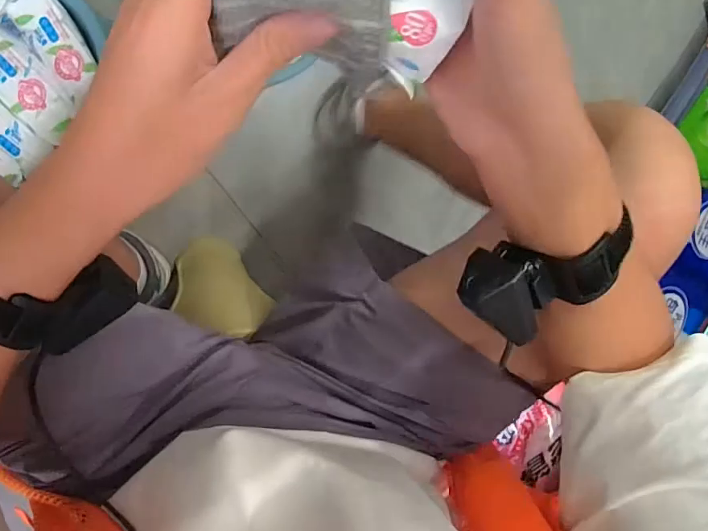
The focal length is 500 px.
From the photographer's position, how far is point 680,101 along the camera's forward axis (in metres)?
0.985

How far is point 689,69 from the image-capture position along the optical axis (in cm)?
100.7

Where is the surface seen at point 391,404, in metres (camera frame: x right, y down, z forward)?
(0.037, 0.128, 0.443)

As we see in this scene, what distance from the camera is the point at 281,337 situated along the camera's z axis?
50.5cm

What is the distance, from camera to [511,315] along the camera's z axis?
263 mm

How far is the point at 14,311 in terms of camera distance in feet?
0.633

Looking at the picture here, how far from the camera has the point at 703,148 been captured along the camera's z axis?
0.846 m

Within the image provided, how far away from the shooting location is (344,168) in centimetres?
75.8

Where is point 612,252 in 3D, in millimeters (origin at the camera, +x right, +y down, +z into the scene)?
(141, -2, 244)

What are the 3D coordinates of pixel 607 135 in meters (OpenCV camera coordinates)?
(0.187, -0.085, 0.318)

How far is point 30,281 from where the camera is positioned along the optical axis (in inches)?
7.59

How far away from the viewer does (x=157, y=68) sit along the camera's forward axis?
0.549 ft
